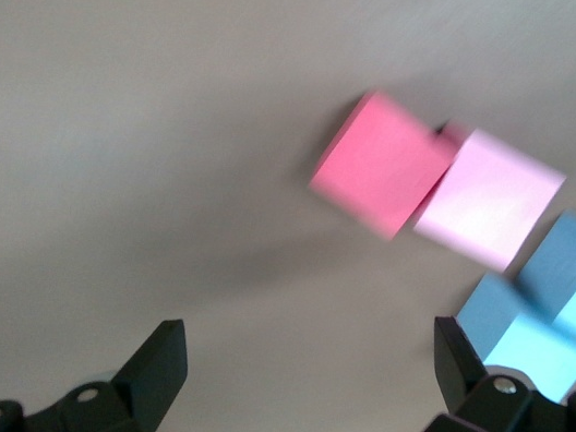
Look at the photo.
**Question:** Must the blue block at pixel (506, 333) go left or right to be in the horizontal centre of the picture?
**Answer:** Left

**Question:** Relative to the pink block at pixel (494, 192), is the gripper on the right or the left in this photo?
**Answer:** Left

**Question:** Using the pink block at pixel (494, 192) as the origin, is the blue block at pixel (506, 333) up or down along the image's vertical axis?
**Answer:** Down

